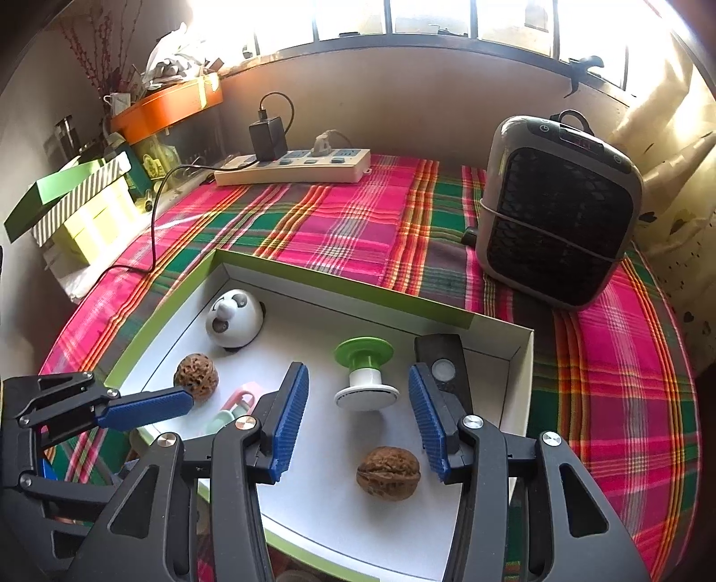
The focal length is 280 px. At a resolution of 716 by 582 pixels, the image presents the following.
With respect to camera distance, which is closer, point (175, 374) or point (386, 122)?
point (175, 374)

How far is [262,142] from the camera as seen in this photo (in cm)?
34.2

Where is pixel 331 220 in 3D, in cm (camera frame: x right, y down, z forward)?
(-2.5, -8.2, 27.5)

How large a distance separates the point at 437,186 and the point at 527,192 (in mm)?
198

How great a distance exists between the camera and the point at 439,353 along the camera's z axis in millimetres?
142

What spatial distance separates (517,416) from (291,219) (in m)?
0.270

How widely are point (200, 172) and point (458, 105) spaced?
51.4cm

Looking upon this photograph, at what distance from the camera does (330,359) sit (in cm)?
16.9

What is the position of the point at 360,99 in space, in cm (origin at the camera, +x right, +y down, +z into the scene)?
(0.8, -34.8, 38.6)

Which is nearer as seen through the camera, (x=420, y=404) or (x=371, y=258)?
(x=420, y=404)

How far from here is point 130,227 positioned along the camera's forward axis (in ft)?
1.195

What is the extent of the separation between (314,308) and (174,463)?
15.0cm

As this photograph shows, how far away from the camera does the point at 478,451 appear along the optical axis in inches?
2.46

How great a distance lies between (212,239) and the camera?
11.04 inches

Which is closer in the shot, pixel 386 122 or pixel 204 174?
pixel 386 122

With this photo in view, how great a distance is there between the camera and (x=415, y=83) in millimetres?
335

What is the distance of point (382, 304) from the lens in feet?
0.549

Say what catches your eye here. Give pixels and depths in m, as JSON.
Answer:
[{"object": "small grey heater", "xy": [559, 210], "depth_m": 0.131}, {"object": "power strip", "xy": [293, 168], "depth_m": 0.341}, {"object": "round button", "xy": [444, 371], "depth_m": 0.134}, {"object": "smooth brown walnut", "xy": [388, 472], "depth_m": 0.103}]
